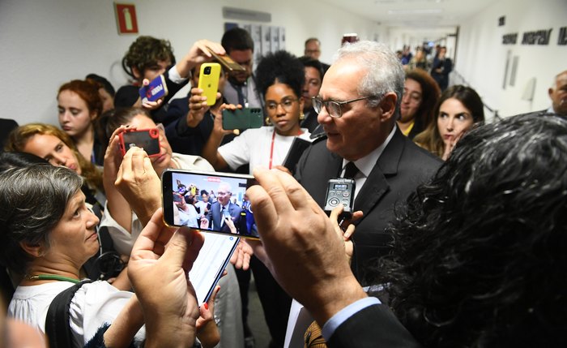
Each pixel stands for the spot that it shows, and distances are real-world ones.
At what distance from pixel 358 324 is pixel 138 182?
72 centimetres

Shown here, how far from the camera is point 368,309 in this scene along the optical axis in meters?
0.60

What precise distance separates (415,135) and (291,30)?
5850 millimetres

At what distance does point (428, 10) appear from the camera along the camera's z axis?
1269 centimetres

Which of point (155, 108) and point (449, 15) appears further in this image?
point (449, 15)

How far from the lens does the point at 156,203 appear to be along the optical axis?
985mm

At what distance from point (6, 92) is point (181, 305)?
2.66 metres

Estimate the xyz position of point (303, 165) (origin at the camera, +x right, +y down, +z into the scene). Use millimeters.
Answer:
(107, -48, 1792)

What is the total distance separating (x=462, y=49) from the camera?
1884cm

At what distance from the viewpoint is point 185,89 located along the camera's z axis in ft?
14.6

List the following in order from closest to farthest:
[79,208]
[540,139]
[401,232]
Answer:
[540,139] < [401,232] < [79,208]

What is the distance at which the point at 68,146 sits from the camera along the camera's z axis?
196 cm

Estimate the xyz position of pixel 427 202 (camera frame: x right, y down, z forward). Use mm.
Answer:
(315, 62, 729)

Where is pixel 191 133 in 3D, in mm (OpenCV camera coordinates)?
(-620, -273, 2244)

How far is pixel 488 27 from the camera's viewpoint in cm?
1109

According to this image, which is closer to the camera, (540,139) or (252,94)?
(540,139)

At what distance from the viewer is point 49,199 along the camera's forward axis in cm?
112

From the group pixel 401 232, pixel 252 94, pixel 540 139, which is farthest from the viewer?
pixel 252 94

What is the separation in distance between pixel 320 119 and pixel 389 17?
17.0 m

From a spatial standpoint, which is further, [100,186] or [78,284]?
[100,186]

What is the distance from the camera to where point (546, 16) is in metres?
5.52

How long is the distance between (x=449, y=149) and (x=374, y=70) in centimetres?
128

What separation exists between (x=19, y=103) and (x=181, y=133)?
1.39m
